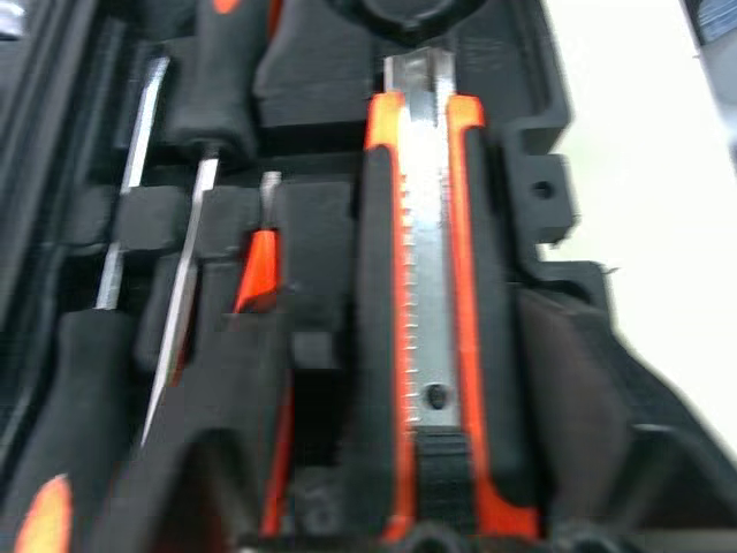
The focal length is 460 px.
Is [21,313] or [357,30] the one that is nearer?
[21,313]

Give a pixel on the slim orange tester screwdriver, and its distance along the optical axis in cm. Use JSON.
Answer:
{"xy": [256, 269], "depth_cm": 11.1}

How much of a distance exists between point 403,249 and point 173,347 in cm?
6.0

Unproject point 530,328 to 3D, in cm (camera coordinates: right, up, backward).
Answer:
(3.5, -1.1, -9.7)

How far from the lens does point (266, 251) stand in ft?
0.371

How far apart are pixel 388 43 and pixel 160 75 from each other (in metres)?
0.074

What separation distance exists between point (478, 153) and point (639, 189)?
0.054 metres

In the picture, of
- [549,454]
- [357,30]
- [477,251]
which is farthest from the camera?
[357,30]

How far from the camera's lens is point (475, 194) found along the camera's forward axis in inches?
4.38

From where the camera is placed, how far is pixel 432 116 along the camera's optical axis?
127 millimetres

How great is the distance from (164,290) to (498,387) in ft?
0.274

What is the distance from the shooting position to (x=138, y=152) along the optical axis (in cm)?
13.2

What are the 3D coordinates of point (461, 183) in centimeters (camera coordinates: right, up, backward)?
(2.3, 2.4, -11.4)

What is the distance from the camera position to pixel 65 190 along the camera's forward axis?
126 millimetres

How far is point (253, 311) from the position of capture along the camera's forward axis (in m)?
0.096

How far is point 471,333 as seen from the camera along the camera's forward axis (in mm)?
101

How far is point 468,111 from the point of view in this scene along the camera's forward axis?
121 mm

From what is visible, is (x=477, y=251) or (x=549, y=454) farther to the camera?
(x=477, y=251)
